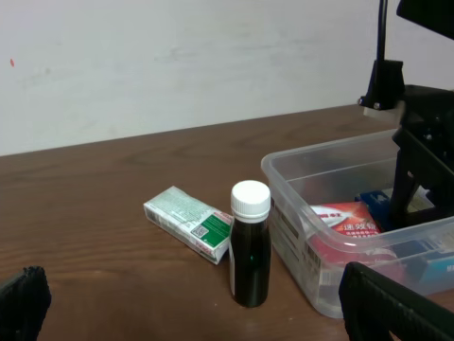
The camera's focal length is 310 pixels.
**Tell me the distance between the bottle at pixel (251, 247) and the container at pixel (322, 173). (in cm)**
14.5 centimetres

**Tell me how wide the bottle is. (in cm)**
3.2 centimetres

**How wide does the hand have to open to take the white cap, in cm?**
2.9 centimetres

